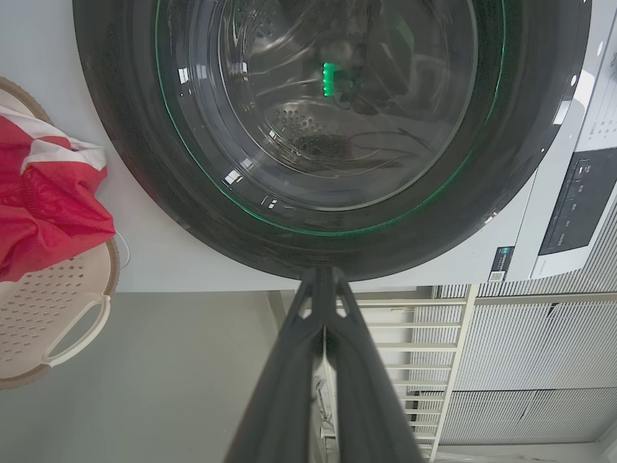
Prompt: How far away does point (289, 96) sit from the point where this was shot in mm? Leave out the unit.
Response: 369

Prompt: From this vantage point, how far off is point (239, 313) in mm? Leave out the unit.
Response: 1267

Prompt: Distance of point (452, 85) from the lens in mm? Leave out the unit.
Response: 325

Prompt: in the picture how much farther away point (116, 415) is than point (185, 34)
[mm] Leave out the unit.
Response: 305

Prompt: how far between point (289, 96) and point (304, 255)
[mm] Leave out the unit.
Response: 199

